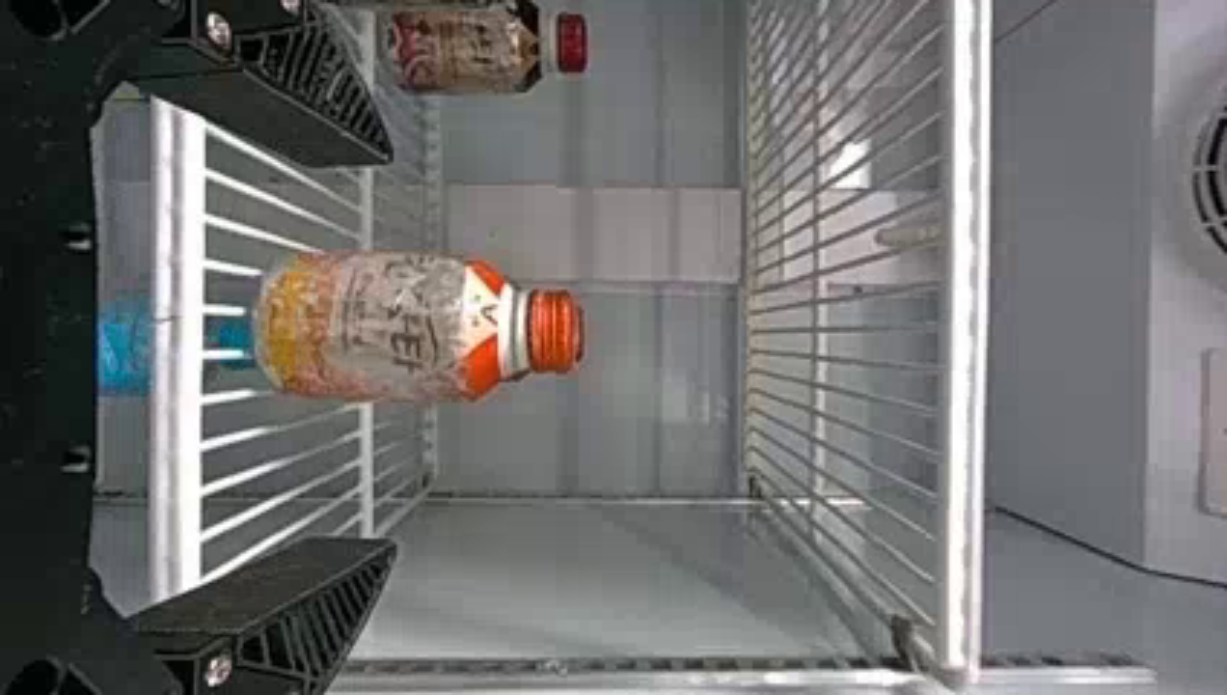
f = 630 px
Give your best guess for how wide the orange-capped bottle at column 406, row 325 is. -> 2.4 in
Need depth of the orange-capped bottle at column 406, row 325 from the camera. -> 10.1 in
